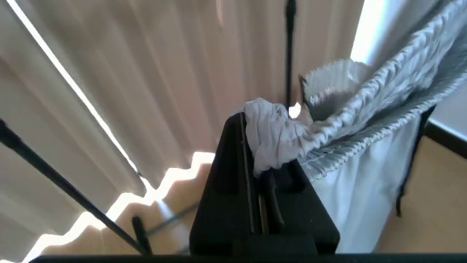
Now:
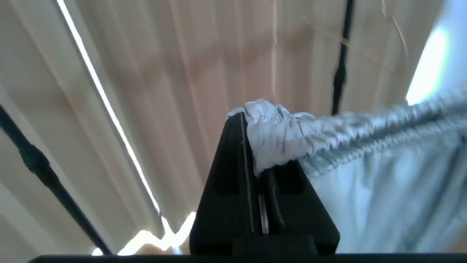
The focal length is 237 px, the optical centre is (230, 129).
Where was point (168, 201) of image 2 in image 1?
[144, 159]
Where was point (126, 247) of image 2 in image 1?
[111, 209]
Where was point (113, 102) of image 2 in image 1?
[63, 61]
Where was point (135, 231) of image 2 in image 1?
[116, 194]
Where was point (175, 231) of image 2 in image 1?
[156, 187]
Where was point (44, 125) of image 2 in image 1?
out of view
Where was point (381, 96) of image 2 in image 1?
[335, 31]
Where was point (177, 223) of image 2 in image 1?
[157, 180]
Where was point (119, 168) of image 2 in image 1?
[85, 132]
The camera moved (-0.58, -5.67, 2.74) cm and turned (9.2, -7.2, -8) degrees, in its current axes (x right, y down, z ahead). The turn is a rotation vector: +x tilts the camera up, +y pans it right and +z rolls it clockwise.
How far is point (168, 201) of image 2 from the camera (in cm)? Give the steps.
Match in image 1: (144, 159)
Lens distortion: small
With the camera's turn undone = (144, 159) rotated by (-9.2, 7.2, 8) degrees = (168, 186)
Parallax in y = 186 − 201 = -15 px
Pixels from centre = 186 − 129 = 57 px
Depth = (focal length × move down − pixels from centre × move ahead) ÷ parallax = (237 × (-5.67) − 57 × 2.74) ÷ (-15) = (-1343.79 − 156.18) ÷ (-15) = -1499.97 ÷ (-15) = 100.0 cm
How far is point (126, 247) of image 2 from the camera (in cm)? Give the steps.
Match in image 1: (111, 209)
Lens distortion: small
With the camera's turn undone = (111, 209) rotated by (-9.2, 7.2, 8) degrees = (128, 232)
Parallax in y = 232 − 247 = -15 px
Pixels from centre = 232 − 129 = 103 px
Depth = (focal length × move down − pixels from centre × move ahead) ÷ parallax = (237 × (-5.67) − 103 × 2.74) ÷ (-15) = (-1343.79 − 282.22) ÷ (-15) = -1626.01 ÷ (-15) = 108.4 cm
